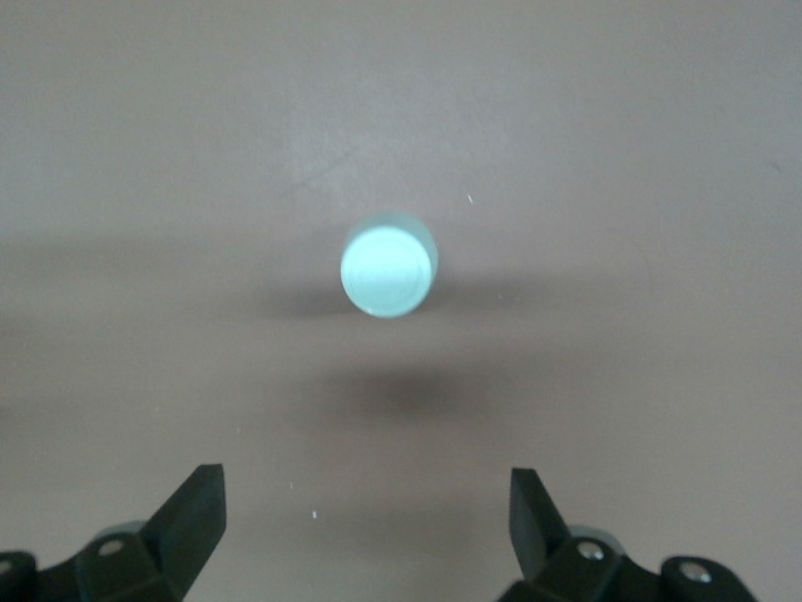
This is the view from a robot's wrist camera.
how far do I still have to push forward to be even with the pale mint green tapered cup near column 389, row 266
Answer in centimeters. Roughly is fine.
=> 14 centimeters
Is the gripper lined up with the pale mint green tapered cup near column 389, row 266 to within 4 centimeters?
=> no
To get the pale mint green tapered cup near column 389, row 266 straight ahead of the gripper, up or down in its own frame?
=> up
